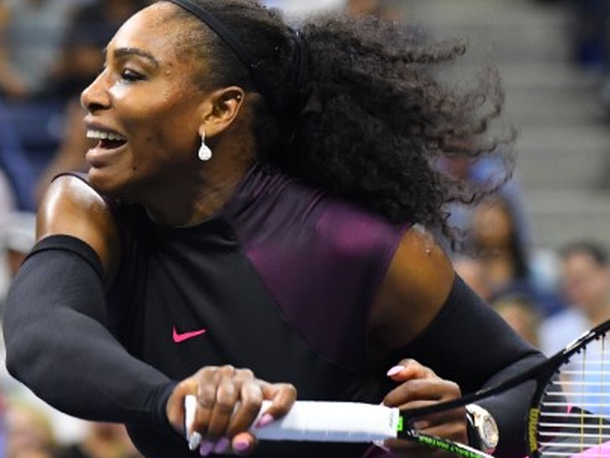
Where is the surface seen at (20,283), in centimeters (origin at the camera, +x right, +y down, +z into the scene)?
(-42, 8, 611)

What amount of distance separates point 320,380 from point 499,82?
2.85 ft

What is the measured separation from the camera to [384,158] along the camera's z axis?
6.53m

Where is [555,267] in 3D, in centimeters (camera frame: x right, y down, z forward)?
(110, 17, 1816)

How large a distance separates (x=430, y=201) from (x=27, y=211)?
11526 millimetres

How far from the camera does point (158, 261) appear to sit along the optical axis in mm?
6464

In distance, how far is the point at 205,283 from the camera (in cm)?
635

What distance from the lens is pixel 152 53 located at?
6.30m

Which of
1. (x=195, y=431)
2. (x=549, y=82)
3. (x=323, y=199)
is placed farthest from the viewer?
(x=549, y=82)

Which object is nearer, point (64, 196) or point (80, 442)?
point (64, 196)

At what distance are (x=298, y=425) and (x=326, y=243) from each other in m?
0.74

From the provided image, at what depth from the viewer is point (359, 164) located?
6517mm

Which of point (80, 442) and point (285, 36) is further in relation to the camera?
point (80, 442)

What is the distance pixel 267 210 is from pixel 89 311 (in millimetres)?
504

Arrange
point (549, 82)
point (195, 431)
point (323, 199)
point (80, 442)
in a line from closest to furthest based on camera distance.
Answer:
point (195, 431) < point (323, 199) < point (80, 442) < point (549, 82)

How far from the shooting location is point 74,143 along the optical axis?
17545mm

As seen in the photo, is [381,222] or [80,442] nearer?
[381,222]

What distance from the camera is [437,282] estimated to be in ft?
21.0

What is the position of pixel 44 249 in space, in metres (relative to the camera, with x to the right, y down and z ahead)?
(-0.39, 0.03, 6.20)

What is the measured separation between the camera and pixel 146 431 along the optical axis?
6.25 meters

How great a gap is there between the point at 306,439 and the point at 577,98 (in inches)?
626

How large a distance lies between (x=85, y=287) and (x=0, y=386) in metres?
9.48

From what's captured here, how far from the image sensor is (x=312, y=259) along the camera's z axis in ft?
20.7
